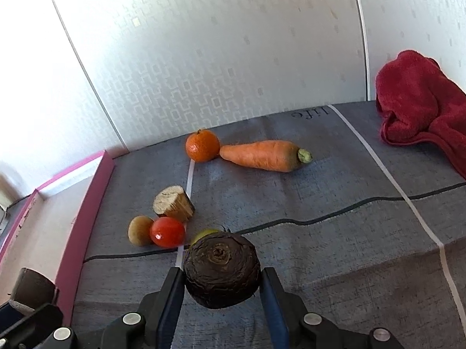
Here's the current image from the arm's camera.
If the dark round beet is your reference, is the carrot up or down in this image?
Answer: up
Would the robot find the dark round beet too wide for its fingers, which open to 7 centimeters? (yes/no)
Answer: no
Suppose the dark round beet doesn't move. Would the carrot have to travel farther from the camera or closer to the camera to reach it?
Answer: closer
